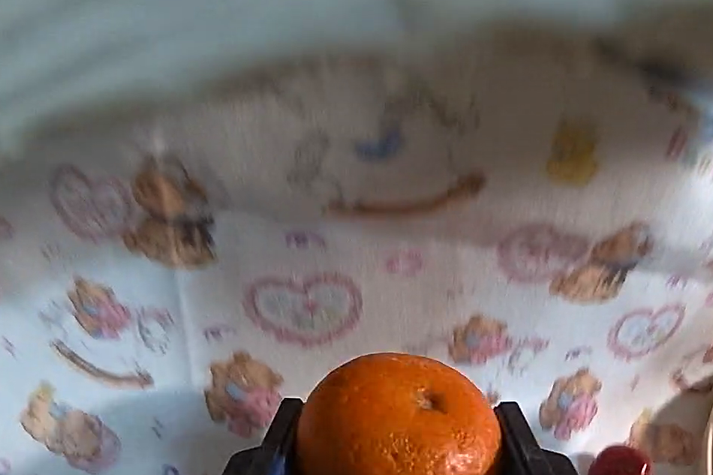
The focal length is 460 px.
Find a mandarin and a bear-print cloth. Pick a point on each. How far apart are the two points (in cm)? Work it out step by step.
Mandarin: pixel (399, 442), depth ≈ 8.3 cm
Bear-print cloth: pixel (591, 188), depth ≈ 8.7 cm
Offset in the image plane ≈ 6.3 cm
Depth offset = 8.7 - 8.3 = 0.4 cm
Total distance = √(offset in the image plane² + depth offset²) = √(6.3² + 0.4²) = 6.3 cm
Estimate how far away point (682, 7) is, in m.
0.065
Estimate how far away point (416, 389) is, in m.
0.091
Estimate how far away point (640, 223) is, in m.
0.092
